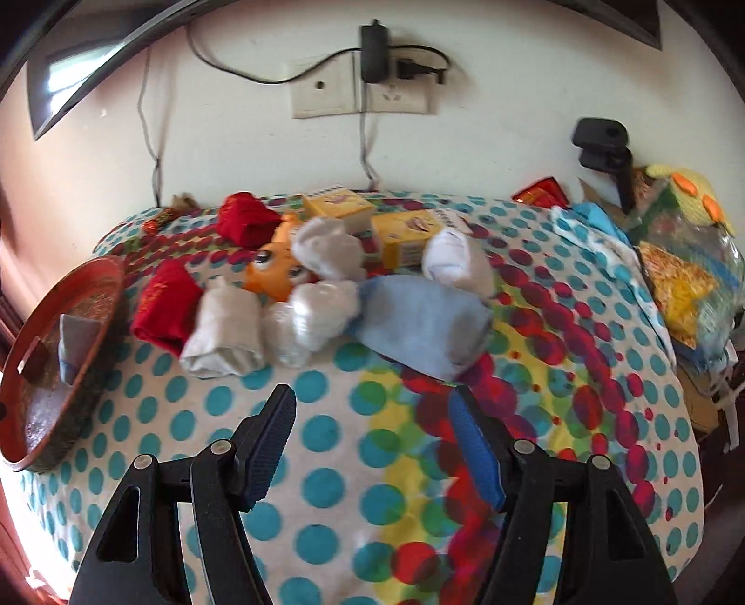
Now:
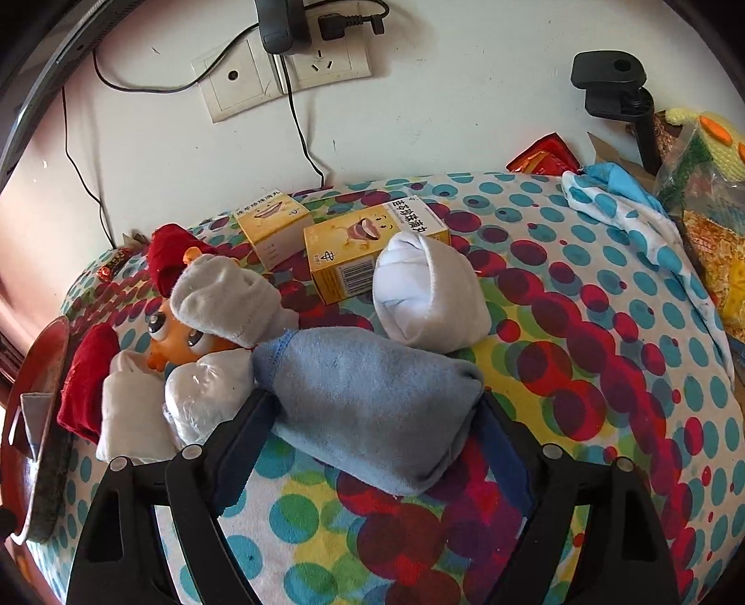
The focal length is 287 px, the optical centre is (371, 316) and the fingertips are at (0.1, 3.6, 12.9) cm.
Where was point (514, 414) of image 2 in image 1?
[507, 342]
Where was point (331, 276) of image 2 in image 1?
[395, 249]
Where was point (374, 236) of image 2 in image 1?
[424, 229]
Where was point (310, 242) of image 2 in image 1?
[379, 225]
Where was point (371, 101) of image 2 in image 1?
[422, 131]
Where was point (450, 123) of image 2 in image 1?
[476, 159]
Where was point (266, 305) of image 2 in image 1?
[356, 258]
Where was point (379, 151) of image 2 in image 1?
[419, 170]
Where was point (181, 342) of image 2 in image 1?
[282, 274]
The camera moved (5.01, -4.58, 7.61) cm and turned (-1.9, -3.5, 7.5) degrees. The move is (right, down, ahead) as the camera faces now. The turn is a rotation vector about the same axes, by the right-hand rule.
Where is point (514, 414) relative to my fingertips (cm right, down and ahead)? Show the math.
In image 1: (507, 342)
Lens distortion: too large to triangulate
Estimated depth ≈ 11.5 cm
Right of the camera ≈ 6.6 cm
Down from the camera ≈ 4.5 cm
From the fingertips = (right, down, depth) − fingertips = (6.6, 4.5, 11.5) − (0.1, 3.6, 12.9) = (6.5, 0.9, -1.4) cm
Between the fingers? no
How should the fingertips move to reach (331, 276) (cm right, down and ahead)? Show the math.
In image 1: (395, 249)
Lens distortion: small
Without the rotation = (395, 249) rotated by (1.9, 3.5, -7.5) degrees = (403, 235)
Shift in x = 403 − 331 = 72 px
Pixels from centre = 403 − 371 = 32 px
Depth = (focal length × move right − pixels from centre × move ahead) / shift = (287 × 5.01 − 32 × 7.61) / 72 = (1437.87 − 243.52) / 72 = 1194.35 / 72 = 16.6 cm
Right of the camera = (x − centre x) × depth / focal length = (331 − 371) × 16.6 / 287 = -2.3 cm
Down from the camera = (y − centre y) × depth / focal length = (276 − 316) × 16.6 / 287 = -2.3 cm
From the fingertips = (right, down, depth) − fingertips = (-2.3, -2.3, 16.6) − (0.1, 3.6, 12.9) = (-2.4, -5.9, 3.7) cm
Between the fingers? no
